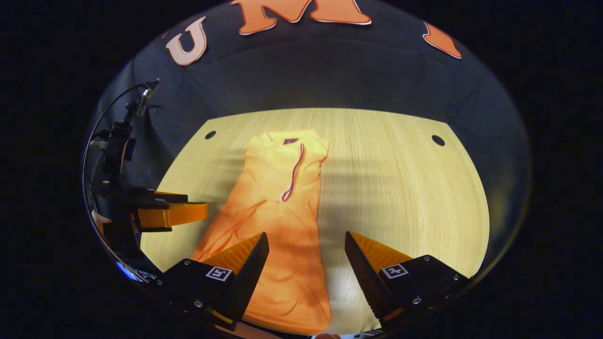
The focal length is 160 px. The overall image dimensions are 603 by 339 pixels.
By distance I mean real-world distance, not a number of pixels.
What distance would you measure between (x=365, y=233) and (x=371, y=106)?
1.545 ft

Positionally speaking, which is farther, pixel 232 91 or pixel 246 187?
pixel 232 91

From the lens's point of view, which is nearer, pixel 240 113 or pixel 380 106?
pixel 380 106

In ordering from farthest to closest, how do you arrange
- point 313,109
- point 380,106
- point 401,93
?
point 313,109 > point 380,106 > point 401,93

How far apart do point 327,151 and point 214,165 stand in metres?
0.331

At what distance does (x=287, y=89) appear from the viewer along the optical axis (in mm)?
451

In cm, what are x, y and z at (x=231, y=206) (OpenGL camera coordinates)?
(-15.2, -8.1, -29.2)

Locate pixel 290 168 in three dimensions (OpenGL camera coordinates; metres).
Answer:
(-0.025, 0.014, -0.346)

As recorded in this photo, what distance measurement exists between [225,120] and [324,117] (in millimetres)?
436

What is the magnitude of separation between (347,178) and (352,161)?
58mm

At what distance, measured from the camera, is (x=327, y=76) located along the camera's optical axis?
0.377 m

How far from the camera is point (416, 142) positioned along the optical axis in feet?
1.152

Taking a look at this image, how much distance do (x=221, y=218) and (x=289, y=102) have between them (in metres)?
0.488

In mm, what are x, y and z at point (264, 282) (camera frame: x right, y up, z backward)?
(-66, -220, -194)

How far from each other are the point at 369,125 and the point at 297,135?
23.2cm

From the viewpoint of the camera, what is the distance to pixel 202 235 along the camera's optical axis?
267 mm

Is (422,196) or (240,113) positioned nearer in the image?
(422,196)

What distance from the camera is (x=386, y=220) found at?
0.240 m

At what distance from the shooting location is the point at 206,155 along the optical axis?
1.447ft

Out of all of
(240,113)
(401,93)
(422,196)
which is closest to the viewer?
(422,196)

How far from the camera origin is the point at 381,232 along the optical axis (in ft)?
0.747

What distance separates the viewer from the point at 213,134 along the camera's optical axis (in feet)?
1.718

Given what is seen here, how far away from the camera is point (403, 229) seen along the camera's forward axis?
0.721 ft
